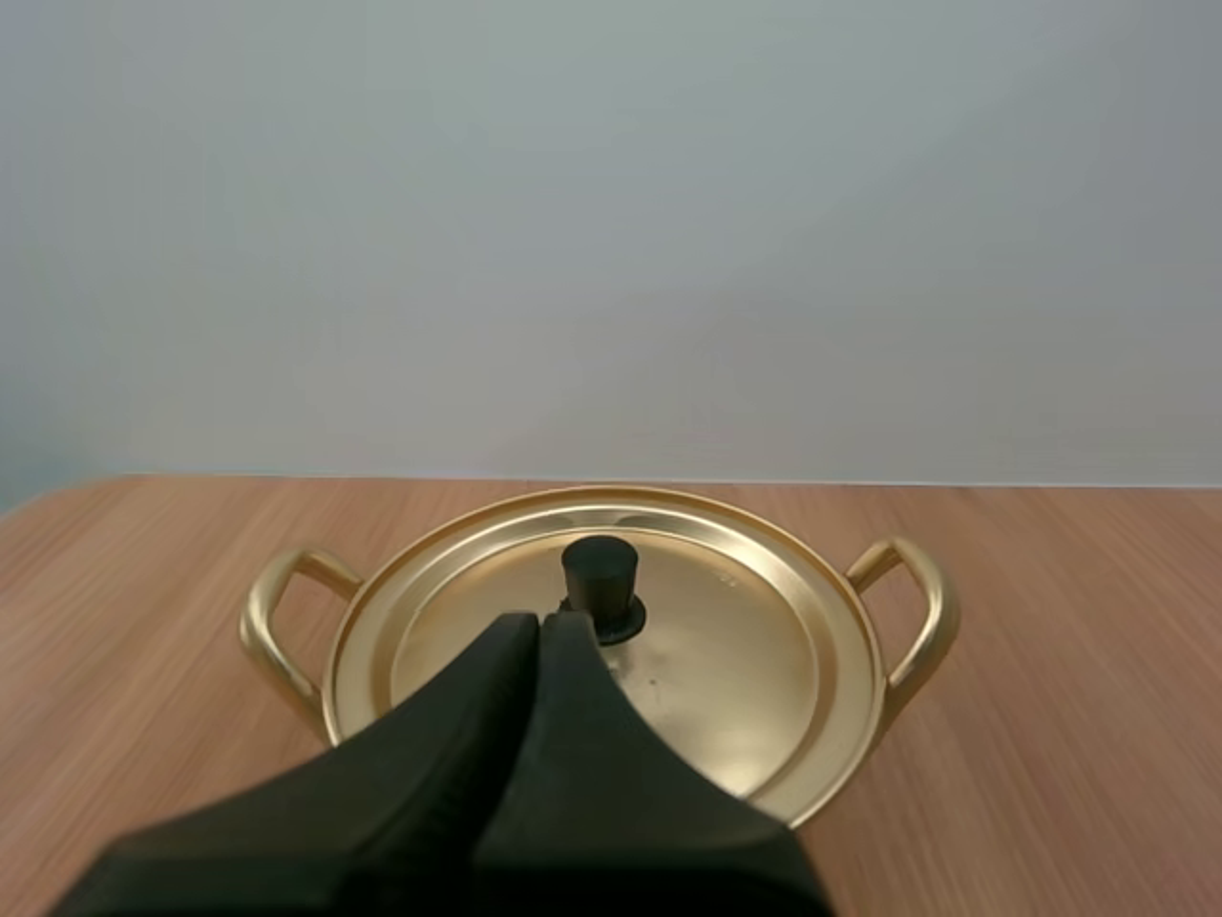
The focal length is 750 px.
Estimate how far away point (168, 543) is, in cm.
38.8
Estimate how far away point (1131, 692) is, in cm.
30.0
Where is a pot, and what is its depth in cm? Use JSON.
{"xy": [936, 618], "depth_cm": 20.8}
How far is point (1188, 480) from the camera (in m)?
0.444
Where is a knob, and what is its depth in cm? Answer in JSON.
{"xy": [598, 581], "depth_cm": 21.3}
